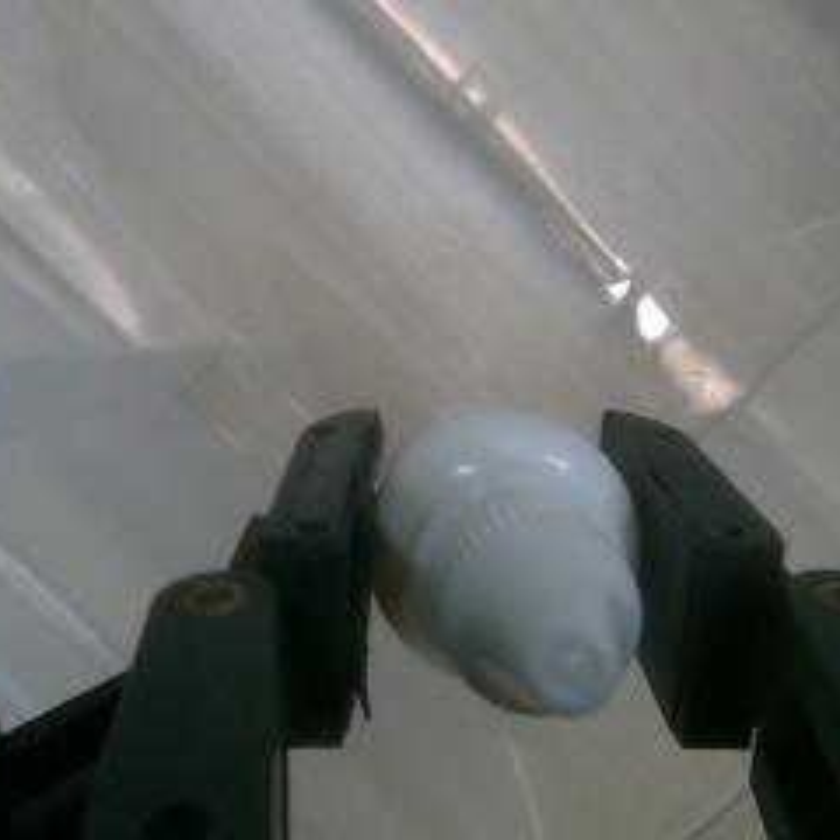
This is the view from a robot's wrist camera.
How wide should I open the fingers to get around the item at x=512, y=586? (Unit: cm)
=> 2.8 cm
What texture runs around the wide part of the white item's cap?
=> Fine raised ridges
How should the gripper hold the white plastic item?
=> Gently, without squeezing too hard
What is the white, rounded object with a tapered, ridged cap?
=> A small plastic dropper-style bottle
